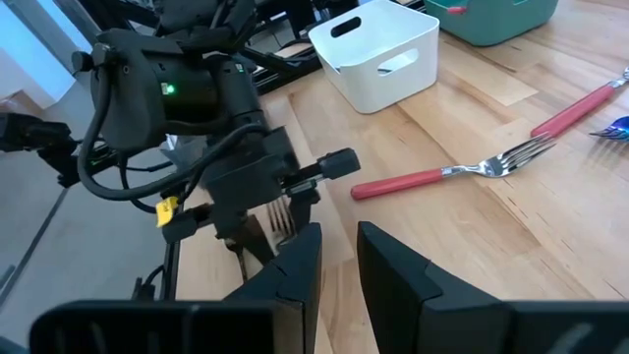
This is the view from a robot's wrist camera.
> Pulling the red handle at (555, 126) to centre it in the picture: is the leading edge its left or right side?
Left
> If I crop a thin strip at a time from the left side, which of the blue fork at (616, 132) or the red-handled fork at (498, 166) stays in the picture longer?
The blue fork
> After a horizontal flip (left swapped with right), which half of the image would the red handle be in, right or left?
Left
> Seen by the camera, which item is not farther left, the blue fork at (616, 132) or the red-handled fork at (498, 166)?
The blue fork
